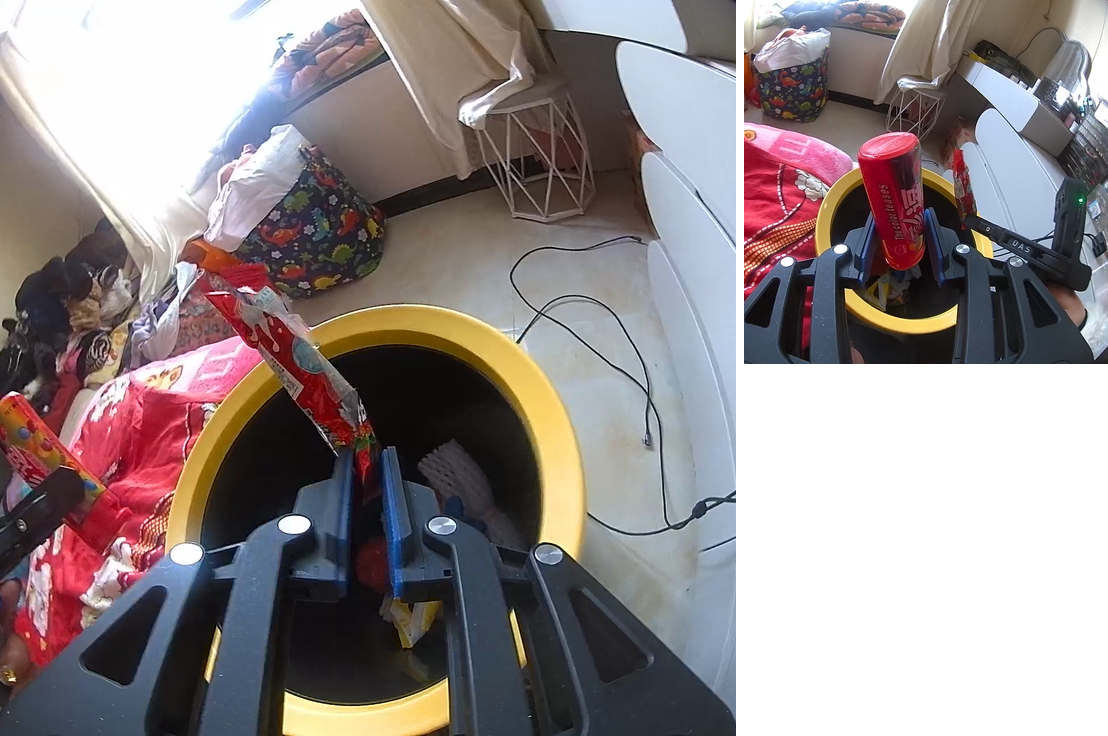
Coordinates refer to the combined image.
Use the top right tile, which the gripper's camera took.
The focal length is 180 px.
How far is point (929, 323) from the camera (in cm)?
14.6
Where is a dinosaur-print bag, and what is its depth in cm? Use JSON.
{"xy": [793, 89], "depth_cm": 85.7}
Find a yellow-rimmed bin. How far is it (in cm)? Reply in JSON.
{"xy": [824, 209], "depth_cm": 20.5}
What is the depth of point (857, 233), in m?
0.094
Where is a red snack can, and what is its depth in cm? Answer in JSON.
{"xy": [893, 197], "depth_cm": 8.6}
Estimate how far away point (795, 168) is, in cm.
25.1
